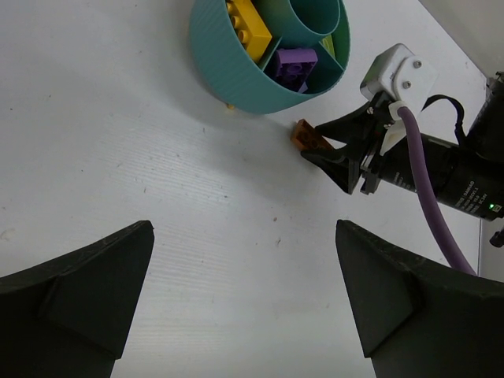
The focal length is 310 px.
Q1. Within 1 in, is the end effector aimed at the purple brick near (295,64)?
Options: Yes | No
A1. No

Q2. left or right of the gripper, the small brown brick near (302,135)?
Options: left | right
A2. right

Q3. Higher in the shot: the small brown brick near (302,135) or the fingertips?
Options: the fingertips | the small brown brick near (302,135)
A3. the small brown brick near (302,135)

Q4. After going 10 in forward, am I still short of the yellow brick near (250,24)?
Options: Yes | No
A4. No

